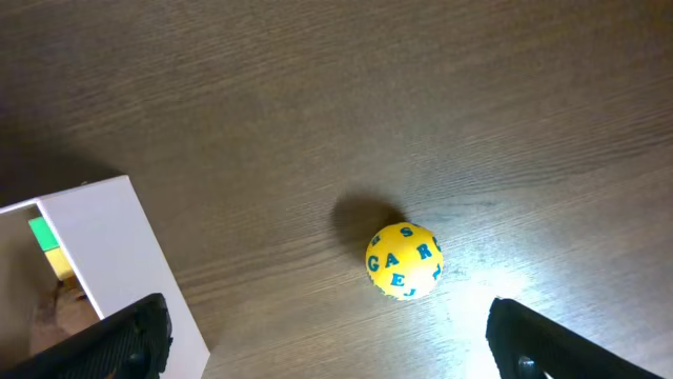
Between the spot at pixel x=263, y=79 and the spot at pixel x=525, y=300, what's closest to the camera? spot at pixel x=263, y=79
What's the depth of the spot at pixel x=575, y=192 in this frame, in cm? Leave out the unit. 34.0
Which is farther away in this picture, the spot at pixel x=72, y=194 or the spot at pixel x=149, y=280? spot at pixel x=149, y=280
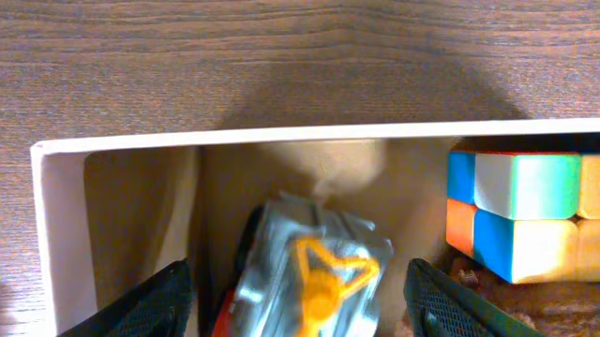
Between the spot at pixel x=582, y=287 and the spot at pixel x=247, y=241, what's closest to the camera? spot at pixel x=582, y=287
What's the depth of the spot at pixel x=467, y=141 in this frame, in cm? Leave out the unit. 16.1
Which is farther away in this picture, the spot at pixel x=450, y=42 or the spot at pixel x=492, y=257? spot at pixel x=450, y=42
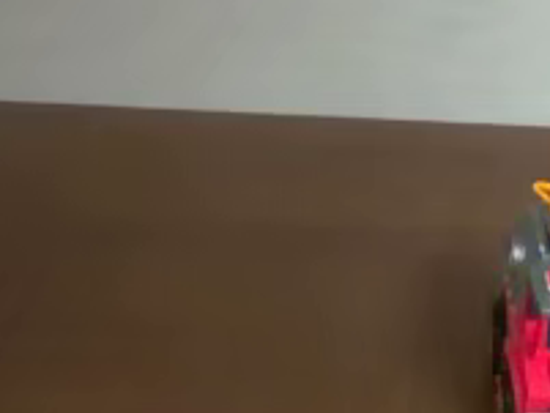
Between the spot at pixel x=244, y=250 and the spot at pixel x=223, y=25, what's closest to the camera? spot at pixel x=244, y=250
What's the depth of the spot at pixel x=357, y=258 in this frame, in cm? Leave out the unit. 47.3
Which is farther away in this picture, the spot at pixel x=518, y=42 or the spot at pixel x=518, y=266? spot at pixel x=518, y=42
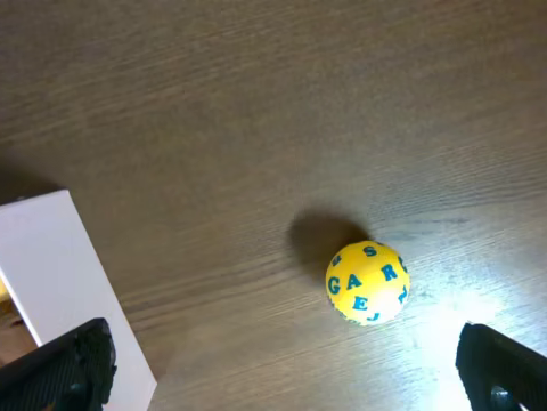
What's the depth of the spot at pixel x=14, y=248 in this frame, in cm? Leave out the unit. 22.2
